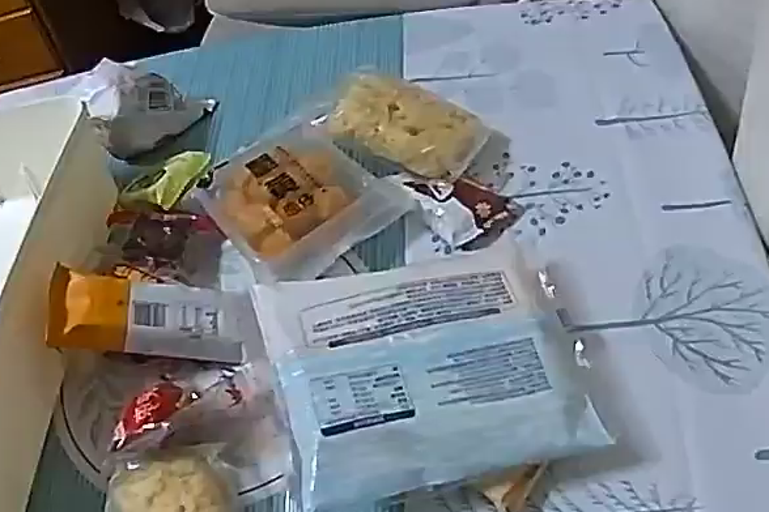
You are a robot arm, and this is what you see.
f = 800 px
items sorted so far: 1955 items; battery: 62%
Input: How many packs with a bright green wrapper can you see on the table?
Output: There is one bright green wrapper.
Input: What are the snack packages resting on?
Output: They are resting on a table covered with a tree-patterned cloth.
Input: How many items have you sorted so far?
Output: 1955 items
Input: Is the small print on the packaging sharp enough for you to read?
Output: No, the image is too soft and blurry to read the small print.
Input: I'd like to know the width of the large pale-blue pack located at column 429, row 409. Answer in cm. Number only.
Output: 14.9
